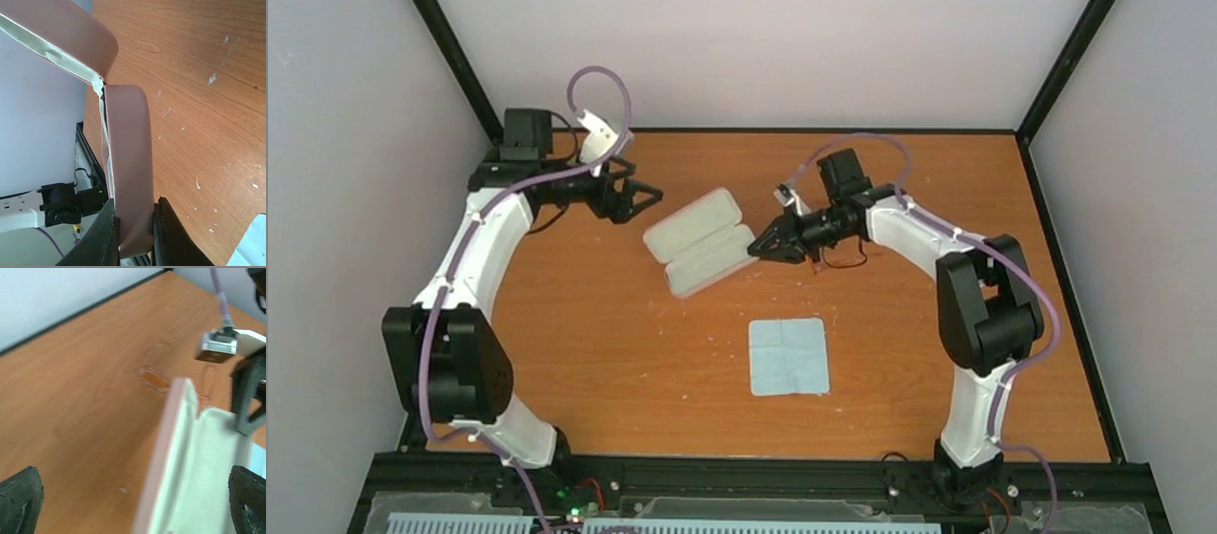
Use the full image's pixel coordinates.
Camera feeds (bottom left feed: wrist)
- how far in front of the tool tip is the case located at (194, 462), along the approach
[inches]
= 4.3
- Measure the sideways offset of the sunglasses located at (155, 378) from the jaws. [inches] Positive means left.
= -1.8
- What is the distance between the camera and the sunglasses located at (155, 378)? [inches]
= 18.4
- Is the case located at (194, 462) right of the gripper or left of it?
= right
